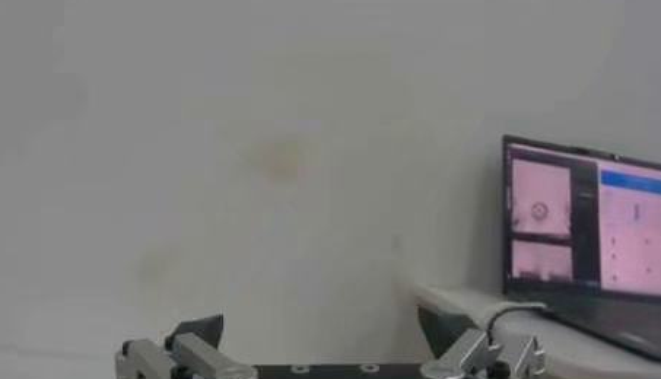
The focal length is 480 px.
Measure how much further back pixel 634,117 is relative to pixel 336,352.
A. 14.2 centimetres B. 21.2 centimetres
A
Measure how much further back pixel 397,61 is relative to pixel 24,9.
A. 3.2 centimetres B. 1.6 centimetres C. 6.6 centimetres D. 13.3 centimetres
D
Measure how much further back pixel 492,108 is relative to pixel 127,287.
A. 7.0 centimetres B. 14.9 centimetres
B
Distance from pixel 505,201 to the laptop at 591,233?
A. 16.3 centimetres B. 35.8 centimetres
A
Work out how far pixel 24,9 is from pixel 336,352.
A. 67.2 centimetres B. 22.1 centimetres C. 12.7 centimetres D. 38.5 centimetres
A
